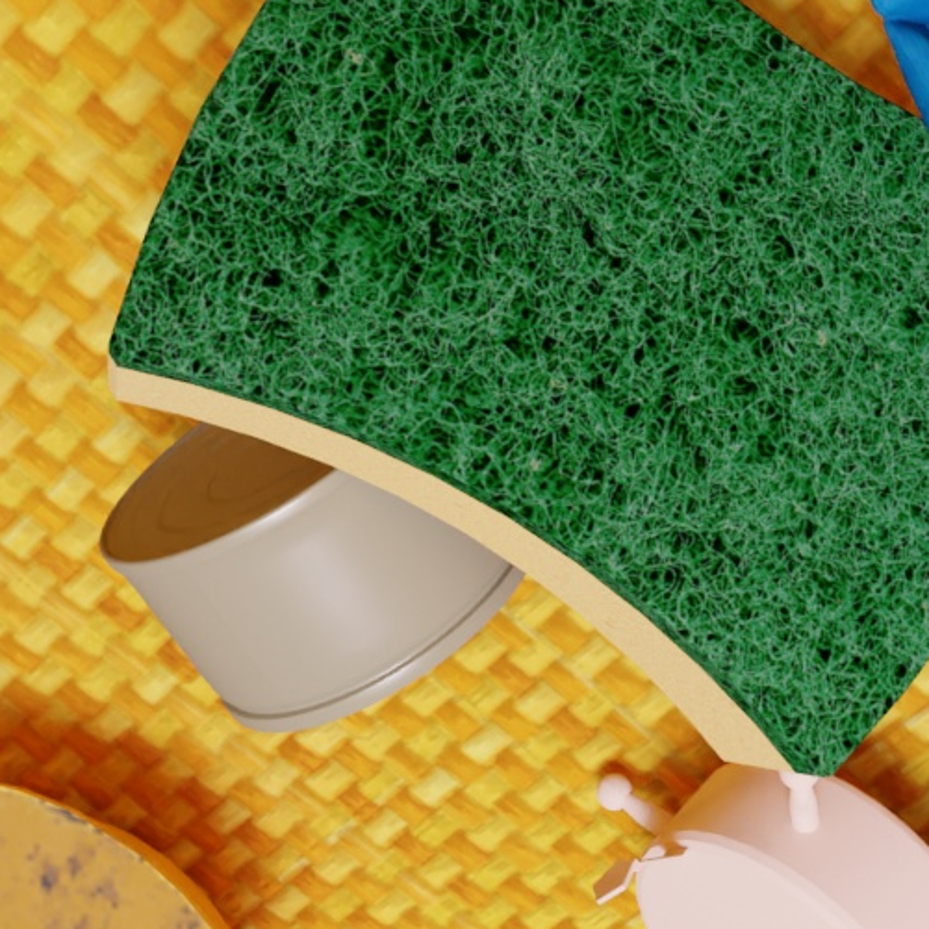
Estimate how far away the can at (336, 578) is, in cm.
56.9
